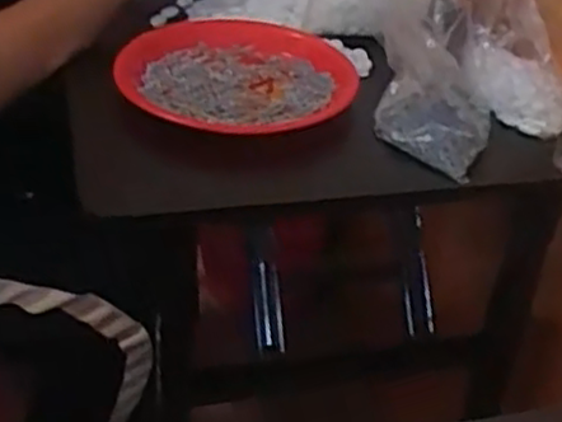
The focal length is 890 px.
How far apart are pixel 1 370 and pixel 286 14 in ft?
1.88

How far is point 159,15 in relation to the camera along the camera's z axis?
1.05 metres

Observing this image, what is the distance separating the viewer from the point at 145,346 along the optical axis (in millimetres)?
978

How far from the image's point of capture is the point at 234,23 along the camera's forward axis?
1.03m

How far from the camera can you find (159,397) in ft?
3.60

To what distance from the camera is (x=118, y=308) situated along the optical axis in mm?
966

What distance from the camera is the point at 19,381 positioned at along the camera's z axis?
1147mm

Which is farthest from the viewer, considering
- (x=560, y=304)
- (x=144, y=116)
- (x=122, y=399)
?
(x=122, y=399)

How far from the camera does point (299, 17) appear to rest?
1.03m

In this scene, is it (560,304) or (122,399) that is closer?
(560,304)

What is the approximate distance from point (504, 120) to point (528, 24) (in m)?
0.11

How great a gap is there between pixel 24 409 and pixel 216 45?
546 mm

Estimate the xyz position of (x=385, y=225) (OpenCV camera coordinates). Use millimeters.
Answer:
(105, 15, 884)

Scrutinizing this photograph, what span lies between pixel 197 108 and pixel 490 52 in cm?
31.5

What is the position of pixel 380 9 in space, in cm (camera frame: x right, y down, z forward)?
(10.9, -22.1, 96.6)

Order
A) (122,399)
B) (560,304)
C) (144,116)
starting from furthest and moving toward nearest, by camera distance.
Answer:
(122,399)
(560,304)
(144,116)

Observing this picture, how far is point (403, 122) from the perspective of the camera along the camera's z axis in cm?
83.3

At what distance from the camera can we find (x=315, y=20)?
40.40 inches

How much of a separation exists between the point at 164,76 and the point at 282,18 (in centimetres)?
20.7

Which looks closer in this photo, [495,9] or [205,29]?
[495,9]

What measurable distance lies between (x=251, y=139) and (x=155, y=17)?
29.6 centimetres

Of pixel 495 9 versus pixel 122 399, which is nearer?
pixel 495 9

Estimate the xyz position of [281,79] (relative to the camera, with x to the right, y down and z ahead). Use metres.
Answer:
(0.001, -0.140, 0.941)
